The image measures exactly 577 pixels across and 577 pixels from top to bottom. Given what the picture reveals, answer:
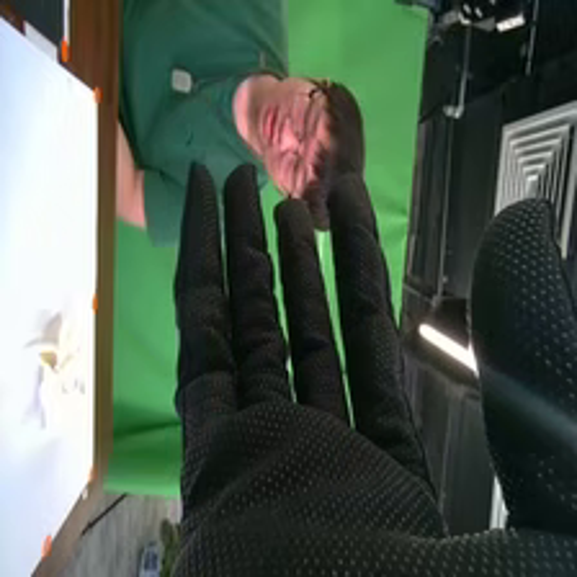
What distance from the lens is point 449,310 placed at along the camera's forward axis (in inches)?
96.43

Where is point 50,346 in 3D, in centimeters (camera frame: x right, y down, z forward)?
(-24.4, 3.4, 29.1)

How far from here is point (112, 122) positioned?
16.11 inches

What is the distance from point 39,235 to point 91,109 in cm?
12.6

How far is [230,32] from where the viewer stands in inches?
29.82

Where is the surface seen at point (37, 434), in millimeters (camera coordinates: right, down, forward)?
(-246, 81, 280)

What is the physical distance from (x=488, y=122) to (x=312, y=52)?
1.562 meters

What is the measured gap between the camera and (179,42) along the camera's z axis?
0.733 m

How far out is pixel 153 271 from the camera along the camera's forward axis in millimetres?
1316

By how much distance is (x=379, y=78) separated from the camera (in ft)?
4.750

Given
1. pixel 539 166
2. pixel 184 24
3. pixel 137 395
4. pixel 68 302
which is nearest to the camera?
pixel 68 302

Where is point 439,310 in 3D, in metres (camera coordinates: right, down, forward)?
(1.290, 0.118, 2.527)

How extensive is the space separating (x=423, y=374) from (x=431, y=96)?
1.419 m

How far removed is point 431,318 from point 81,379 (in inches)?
106.22

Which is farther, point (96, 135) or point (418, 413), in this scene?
point (418, 413)

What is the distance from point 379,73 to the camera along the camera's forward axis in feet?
4.757

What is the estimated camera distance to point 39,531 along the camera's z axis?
0.291 meters

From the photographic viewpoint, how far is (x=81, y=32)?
328 millimetres

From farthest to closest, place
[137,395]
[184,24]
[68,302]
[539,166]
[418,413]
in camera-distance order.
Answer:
[418,413], [539,166], [137,395], [184,24], [68,302]

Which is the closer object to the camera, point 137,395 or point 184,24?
point 184,24

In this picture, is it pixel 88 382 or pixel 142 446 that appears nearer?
pixel 88 382

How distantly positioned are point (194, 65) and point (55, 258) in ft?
1.771

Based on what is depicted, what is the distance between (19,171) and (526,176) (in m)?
2.311
